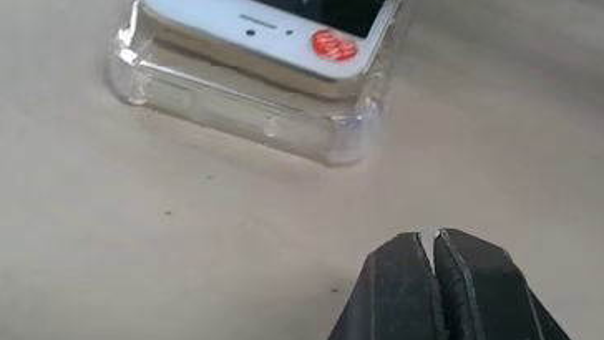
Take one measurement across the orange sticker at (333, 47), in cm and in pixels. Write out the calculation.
Actual span ≈ 1.1 cm
Edge pixels: (312, 36), (353, 57)
Span in pixels = √((353 - 312)² + (57 - 36)²) = 46 px
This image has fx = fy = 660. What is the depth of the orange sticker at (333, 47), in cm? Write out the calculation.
Depth = focal length · actual span / span in pixels = 660 · 1.1 / 46 = 15.8 cm
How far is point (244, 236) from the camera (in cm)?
12.3
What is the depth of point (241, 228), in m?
0.124
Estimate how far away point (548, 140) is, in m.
0.161
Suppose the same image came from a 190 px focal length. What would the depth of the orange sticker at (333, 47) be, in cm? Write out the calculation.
Depth = focal length · actual span / span in pixels = 190 · 1.1 / 46 = 4.5 cm
